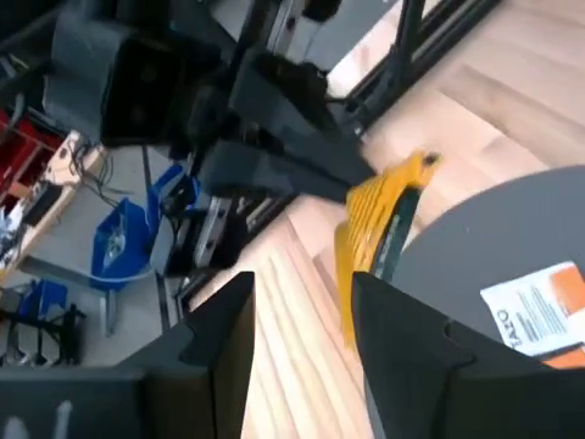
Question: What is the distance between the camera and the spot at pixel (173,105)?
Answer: 7.2 inches

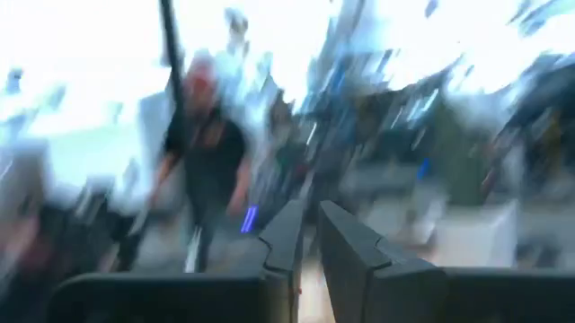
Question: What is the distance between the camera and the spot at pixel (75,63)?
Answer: 58.7 inches

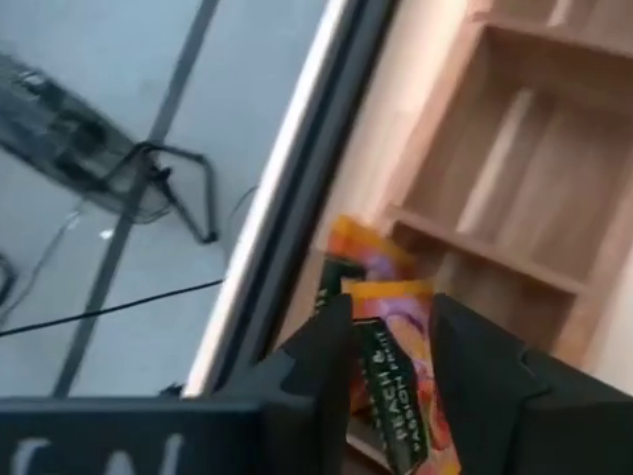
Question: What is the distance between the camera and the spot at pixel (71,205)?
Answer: 58.4 inches

